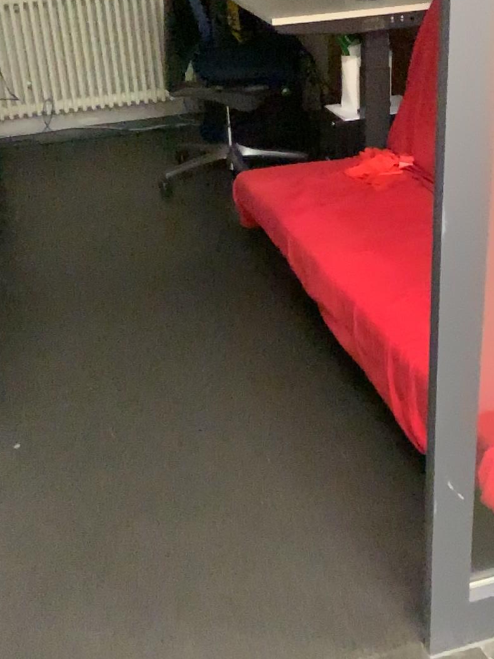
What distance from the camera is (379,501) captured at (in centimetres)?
232

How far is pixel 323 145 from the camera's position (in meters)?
3.82

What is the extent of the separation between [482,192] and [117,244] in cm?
254

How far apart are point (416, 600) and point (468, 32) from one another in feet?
3.71

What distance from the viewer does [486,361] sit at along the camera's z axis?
1.66 metres

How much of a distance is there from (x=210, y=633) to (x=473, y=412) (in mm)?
719

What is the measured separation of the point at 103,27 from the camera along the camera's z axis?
5.02 metres

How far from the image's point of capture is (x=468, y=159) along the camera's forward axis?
141 centimetres

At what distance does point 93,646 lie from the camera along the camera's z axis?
1968 mm

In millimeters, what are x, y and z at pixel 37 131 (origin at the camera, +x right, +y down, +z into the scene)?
(-1037, -981, 4989)

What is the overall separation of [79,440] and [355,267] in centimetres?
85

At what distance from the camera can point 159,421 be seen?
2.69 meters

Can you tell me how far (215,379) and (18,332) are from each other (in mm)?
747

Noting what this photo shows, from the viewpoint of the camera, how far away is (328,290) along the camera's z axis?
8.39ft

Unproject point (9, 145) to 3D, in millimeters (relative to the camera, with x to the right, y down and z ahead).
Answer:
(-1169, -906, 4965)

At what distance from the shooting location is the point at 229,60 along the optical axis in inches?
172

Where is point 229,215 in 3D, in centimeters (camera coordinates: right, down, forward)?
(-7, -44, 390)
